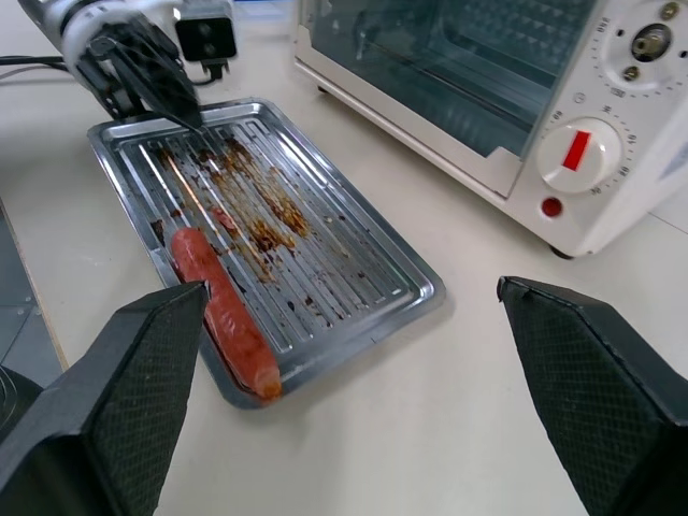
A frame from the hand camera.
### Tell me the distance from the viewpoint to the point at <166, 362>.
about 7.6 centimetres

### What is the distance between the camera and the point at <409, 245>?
about 29.6 centimetres

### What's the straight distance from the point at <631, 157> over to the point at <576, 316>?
about 22.6 centimetres

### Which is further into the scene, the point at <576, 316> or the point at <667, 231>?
the point at <667, 231>

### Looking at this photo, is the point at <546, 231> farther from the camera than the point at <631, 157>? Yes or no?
yes

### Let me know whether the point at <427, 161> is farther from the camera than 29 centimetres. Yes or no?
yes

